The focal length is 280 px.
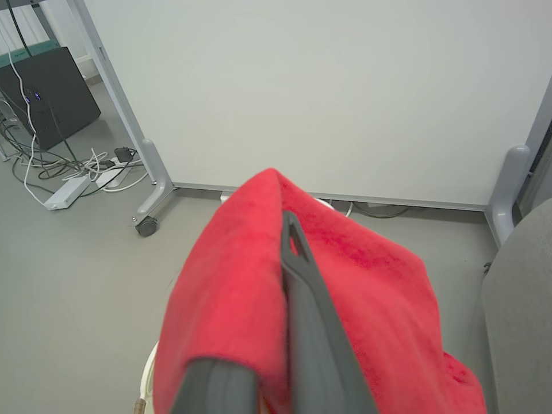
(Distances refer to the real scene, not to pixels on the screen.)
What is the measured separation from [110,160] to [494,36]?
141.7 cm

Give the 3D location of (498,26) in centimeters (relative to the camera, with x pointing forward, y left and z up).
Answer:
(43.8, -36.6, 29.8)

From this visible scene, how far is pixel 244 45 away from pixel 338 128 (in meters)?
0.271

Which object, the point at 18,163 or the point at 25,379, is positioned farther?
the point at 18,163

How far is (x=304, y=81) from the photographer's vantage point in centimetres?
59.9

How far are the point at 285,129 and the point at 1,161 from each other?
1899 mm

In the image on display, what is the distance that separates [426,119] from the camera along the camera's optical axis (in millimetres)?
571

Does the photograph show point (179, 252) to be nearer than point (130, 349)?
No

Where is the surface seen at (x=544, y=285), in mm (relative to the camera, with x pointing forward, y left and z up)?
(290, -291, -85)

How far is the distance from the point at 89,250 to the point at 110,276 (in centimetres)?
16.5

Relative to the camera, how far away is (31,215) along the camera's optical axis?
108.3cm

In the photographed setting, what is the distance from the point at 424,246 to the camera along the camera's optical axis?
2.261 ft

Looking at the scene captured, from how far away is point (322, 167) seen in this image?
2.382 feet

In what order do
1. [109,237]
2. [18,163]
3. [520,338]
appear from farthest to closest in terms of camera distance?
[18,163] → [109,237] → [520,338]

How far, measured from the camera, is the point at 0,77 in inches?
51.84

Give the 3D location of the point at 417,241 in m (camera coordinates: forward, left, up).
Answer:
(0.706, -0.358, -0.087)

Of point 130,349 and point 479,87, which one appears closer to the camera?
point 479,87

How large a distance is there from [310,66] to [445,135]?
319 mm

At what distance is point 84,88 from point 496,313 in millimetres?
2285

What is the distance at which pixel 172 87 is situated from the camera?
0.709m

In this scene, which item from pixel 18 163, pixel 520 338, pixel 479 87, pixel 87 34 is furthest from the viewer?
pixel 18 163

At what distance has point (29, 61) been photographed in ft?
4.689

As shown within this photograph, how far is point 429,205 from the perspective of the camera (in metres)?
0.702
